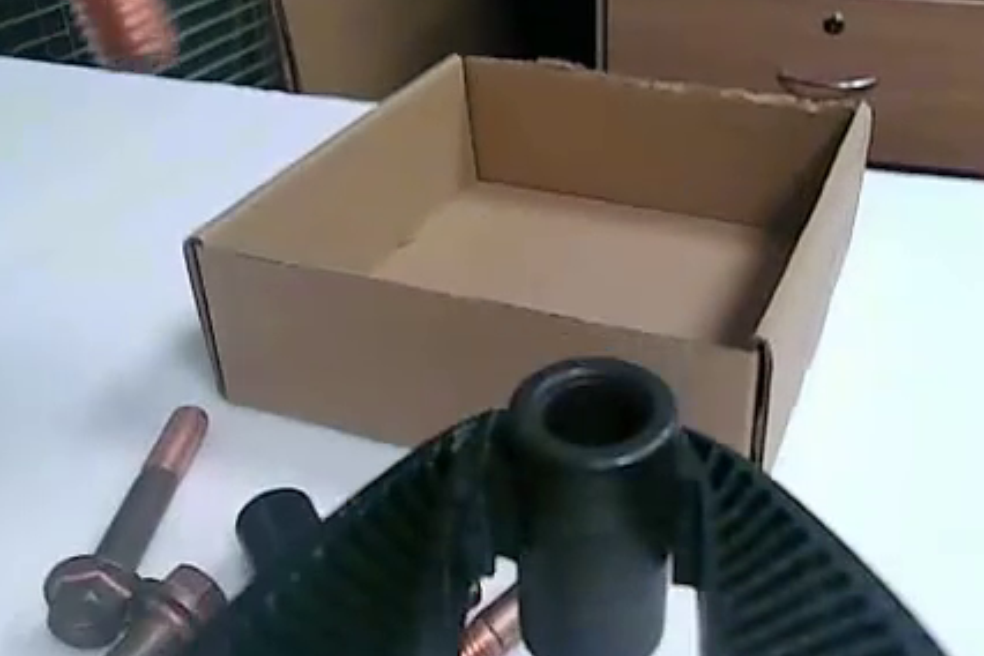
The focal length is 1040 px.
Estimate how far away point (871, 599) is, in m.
0.10
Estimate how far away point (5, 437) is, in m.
0.28
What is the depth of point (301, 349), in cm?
27.2
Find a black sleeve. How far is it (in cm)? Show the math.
Location: (594, 550)
Edges: (520, 519), (675, 519)
Span in the image = 675 − 520 = 155 px
Physical span ≈ 1.8 cm
Depth = focal length × physical span ÷ span in the image = 1040 × 1.8 ÷ 155 = 12.1 cm
